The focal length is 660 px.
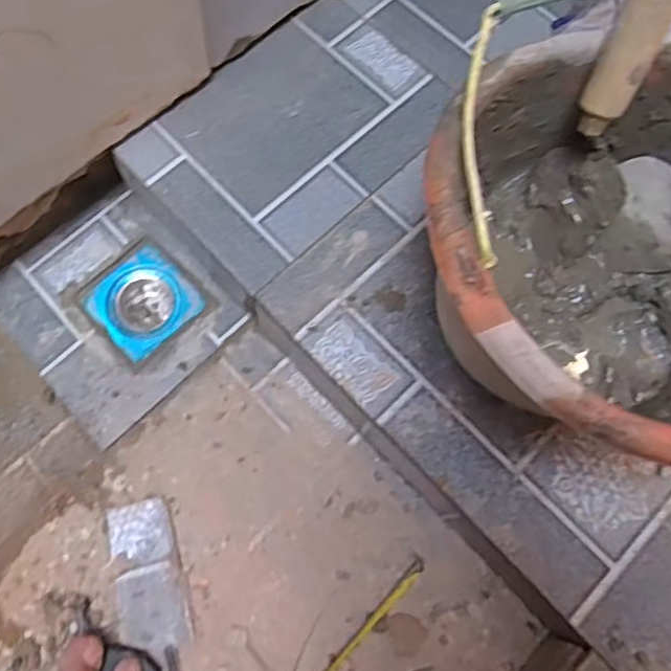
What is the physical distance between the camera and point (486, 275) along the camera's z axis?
0.405m

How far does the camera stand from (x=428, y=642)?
2.033 ft

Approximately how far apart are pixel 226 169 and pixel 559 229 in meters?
0.305

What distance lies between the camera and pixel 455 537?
640mm

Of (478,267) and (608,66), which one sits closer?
(478,267)

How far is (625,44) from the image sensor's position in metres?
0.455

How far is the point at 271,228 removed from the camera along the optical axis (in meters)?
0.623

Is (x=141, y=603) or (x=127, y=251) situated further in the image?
(x=127, y=251)

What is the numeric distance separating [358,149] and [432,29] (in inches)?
6.72

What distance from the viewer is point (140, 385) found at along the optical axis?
25.73 inches

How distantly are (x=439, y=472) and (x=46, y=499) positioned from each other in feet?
1.178

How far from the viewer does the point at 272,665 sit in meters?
0.606

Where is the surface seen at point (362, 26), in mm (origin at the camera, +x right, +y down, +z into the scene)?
(29, -336, 694)

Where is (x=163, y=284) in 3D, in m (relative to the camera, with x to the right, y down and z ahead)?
(-0.191, -0.058, 0.713)

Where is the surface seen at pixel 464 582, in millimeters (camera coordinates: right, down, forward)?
(108, 213, 636)

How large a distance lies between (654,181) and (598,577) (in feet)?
1.020

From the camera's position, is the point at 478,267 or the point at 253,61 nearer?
the point at 478,267

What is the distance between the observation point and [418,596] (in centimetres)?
62.7

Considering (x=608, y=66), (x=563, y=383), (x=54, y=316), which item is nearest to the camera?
(x=563, y=383)

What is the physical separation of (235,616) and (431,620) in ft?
0.559

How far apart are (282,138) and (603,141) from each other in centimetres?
29.1

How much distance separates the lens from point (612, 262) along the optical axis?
57.8cm

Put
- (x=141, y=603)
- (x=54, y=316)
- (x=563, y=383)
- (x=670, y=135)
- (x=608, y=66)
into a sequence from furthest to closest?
1. (x=54, y=316)
2. (x=141, y=603)
3. (x=670, y=135)
4. (x=608, y=66)
5. (x=563, y=383)
